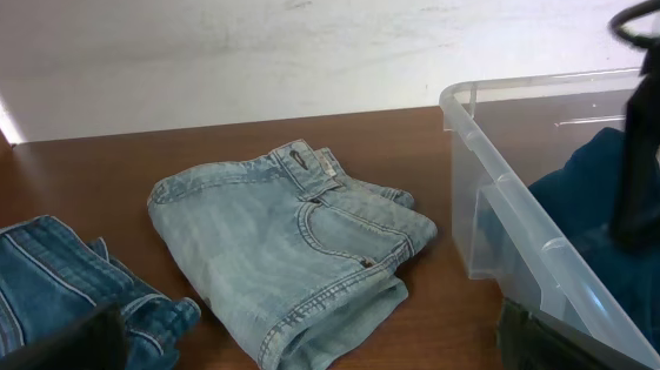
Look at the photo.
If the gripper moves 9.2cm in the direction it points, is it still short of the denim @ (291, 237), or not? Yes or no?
Yes
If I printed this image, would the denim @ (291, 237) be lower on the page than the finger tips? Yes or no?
No.
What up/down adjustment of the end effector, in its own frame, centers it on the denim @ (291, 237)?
Move the gripper 11.5cm down.
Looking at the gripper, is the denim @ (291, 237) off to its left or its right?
The answer is left.
